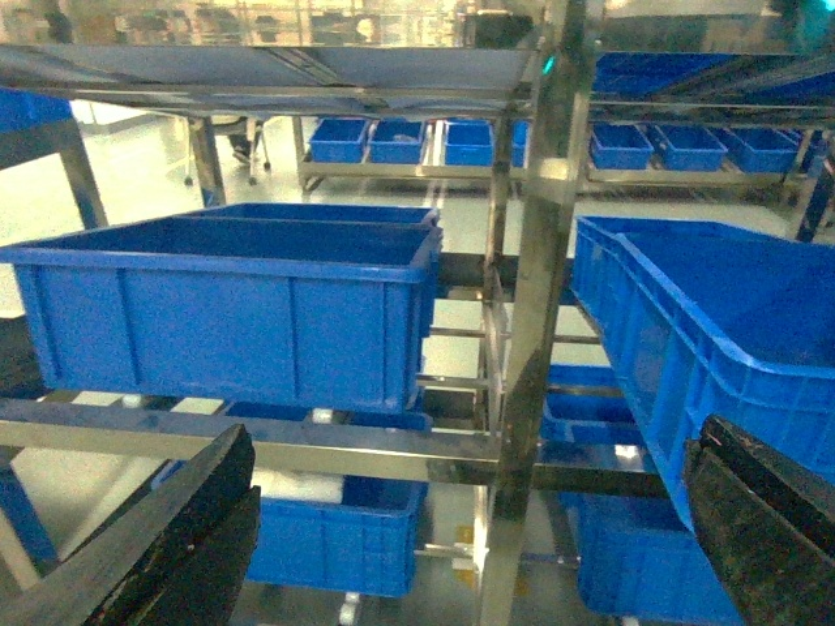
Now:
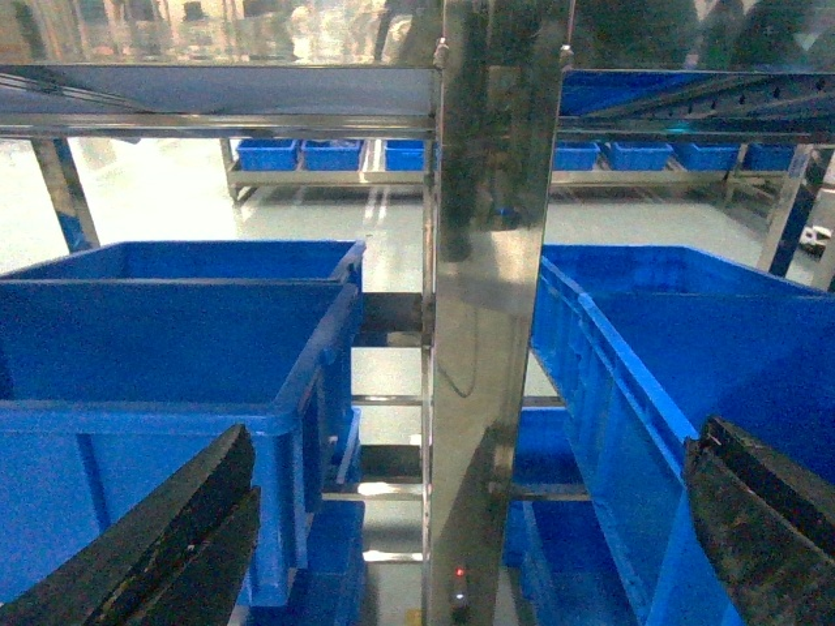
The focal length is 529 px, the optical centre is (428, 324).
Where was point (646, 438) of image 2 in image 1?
[654, 315]
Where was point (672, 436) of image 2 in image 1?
[668, 298]
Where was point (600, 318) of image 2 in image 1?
[630, 246]
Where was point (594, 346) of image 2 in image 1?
[624, 267]
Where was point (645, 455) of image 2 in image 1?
[653, 327]
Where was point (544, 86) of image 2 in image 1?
[586, 55]
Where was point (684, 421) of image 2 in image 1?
[676, 290]
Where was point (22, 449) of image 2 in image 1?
[250, 289]
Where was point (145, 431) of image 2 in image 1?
[329, 277]
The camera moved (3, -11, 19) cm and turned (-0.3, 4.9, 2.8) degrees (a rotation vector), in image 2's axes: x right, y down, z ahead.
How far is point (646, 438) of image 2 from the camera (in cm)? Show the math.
Match in image 1: (654, 315)
Lens distortion: small
Without the rotation = (654, 315) rotated by (0.3, -4.9, -2.8) degrees = (602, 303)
Parallax in y = 303 - 438 = -135 px
Pixels from centre = 303 - 324 = -21 px
Depth = (focal length * move down - pixels from centre * move ahead) / parallax = (529 * (-11) - (-21) * 19) / (-135) = (-5819 - (-399)) / (-135) = -5420 / (-135) = 40.1 cm
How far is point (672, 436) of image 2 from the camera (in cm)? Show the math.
Match in image 1: (668, 298)
Lens distortion: small
Without the rotation = (668, 298) rotated by (0.3, -4.9, -2.8) degrees = (614, 286)
Parallax in y = 286 - 436 = -150 px
Pixels from centre = 286 - 324 = -38 px
Depth = (focal length * move down - pixels from centre * move ahead) / parallax = (529 * (-11) - (-38) * 19) / (-150) = (-5819 - (-722)) / (-150) = -5097 / (-150) = 34.0 cm
